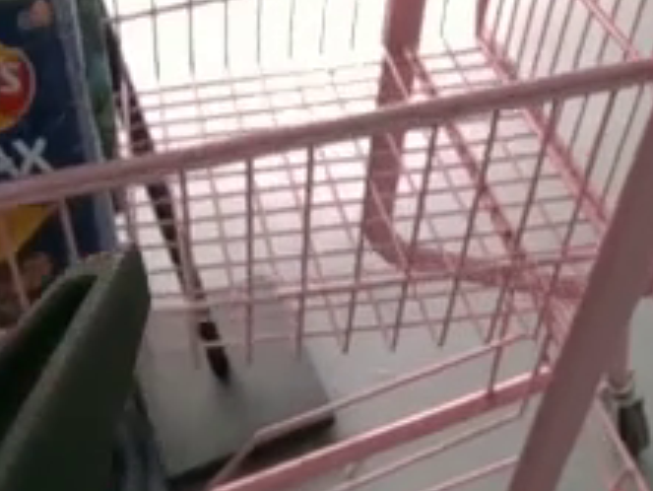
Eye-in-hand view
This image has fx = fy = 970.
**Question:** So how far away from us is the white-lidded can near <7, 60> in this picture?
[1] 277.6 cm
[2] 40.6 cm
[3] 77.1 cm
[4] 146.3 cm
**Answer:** 2

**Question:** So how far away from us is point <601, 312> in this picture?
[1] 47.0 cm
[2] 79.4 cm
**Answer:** 1

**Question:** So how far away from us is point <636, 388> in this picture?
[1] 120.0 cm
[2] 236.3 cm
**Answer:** 1

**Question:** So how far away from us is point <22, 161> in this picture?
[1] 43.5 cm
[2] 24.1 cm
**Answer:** 1

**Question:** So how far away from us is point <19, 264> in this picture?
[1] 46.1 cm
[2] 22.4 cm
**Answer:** 1

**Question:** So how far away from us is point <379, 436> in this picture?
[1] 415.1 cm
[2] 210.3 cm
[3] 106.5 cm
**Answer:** 3

